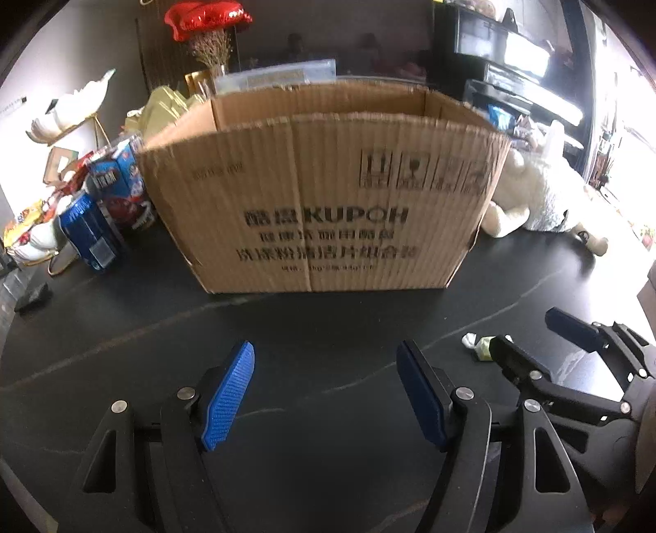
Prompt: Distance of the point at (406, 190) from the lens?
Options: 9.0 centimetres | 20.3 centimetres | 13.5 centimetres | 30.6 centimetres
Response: 13.5 centimetres

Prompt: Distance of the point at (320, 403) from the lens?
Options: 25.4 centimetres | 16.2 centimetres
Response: 16.2 centimetres

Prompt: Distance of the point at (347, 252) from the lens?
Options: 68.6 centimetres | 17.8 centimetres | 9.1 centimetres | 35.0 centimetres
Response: 17.8 centimetres

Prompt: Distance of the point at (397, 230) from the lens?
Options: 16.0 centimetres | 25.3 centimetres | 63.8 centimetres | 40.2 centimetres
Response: 16.0 centimetres

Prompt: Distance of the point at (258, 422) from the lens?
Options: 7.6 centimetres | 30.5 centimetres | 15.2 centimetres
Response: 15.2 centimetres

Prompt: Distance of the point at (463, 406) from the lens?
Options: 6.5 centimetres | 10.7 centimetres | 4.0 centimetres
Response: 6.5 centimetres

